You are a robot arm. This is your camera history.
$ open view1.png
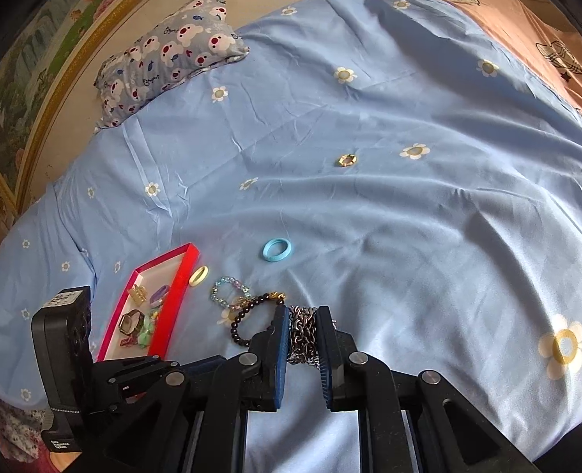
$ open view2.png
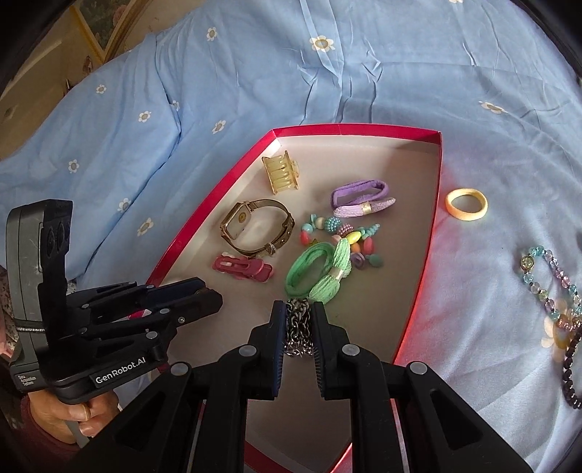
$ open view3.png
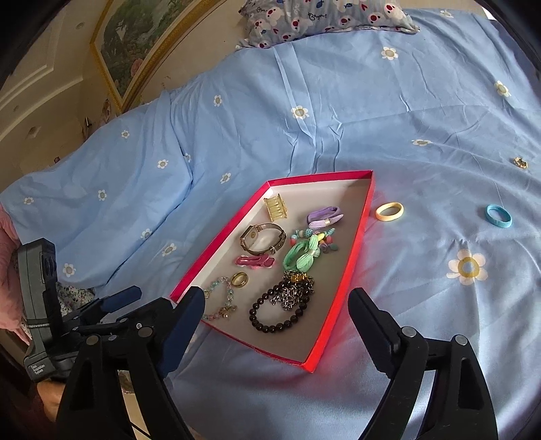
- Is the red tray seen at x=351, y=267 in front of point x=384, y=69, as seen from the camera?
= yes
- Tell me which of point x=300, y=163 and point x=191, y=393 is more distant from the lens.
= point x=300, y=163
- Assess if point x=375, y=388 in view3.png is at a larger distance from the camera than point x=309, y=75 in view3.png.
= no
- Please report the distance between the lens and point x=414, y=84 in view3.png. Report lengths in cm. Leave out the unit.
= 33
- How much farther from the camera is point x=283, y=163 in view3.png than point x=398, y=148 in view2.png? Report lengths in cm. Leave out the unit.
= 35
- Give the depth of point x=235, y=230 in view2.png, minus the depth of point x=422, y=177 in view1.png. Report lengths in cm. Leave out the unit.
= -5
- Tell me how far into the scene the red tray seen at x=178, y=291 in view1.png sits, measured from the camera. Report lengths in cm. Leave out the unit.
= 34
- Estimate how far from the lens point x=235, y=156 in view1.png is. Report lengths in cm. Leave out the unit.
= 56
